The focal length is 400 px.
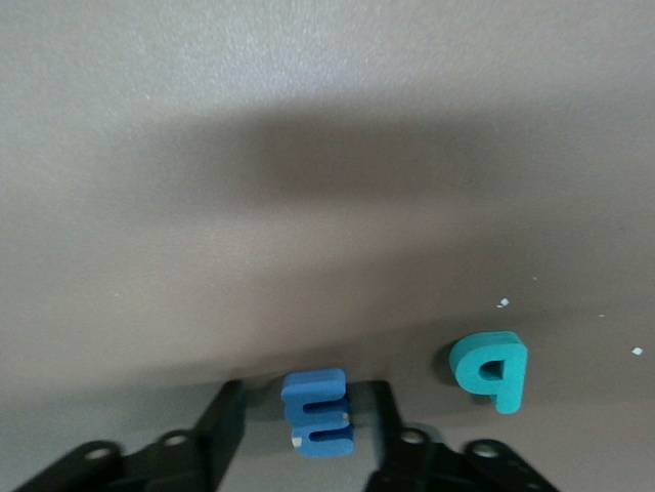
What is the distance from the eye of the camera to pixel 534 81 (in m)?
0.119

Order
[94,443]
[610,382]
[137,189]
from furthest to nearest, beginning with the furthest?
[610,382]
[137,189]
[94,443]

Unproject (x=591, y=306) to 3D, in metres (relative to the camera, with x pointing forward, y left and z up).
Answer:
(0.145, -0.096, -0.021)

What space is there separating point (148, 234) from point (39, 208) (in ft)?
0.119

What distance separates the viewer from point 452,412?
160mm

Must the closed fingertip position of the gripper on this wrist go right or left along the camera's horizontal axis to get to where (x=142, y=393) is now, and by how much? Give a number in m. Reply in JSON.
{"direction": "left", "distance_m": 0.064}

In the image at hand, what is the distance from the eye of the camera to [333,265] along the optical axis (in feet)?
0.454

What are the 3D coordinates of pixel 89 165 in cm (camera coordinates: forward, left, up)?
(12.6, 7.7, 2.7)

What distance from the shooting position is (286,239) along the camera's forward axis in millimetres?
135

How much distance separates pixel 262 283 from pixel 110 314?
58mm

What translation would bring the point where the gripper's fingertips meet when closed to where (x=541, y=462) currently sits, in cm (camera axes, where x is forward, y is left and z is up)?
(0.5, -10.1, -2.9)

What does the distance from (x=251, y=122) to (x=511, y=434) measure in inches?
6.24

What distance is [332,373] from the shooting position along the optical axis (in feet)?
0.493

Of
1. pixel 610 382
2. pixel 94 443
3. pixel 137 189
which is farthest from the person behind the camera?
pixel 610 382

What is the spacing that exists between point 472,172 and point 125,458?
0.134m

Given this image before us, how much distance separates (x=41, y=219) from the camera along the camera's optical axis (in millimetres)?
132

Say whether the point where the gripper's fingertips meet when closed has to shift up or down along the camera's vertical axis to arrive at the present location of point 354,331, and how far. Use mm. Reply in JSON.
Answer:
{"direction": "up", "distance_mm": 32}

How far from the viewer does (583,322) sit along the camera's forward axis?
0.147 metres

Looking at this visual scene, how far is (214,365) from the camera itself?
15.1 cm

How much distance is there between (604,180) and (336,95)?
0.301 ft

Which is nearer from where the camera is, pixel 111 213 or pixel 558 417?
pixel 111 213

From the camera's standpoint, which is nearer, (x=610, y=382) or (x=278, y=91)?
(x=278, y=91)

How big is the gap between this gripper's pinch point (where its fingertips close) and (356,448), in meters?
0.030

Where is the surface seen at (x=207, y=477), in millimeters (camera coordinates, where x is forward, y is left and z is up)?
(117, 37, -67)

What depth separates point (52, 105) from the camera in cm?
12.0

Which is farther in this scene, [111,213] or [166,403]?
[166,403]

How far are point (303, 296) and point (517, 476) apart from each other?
82 millimetres
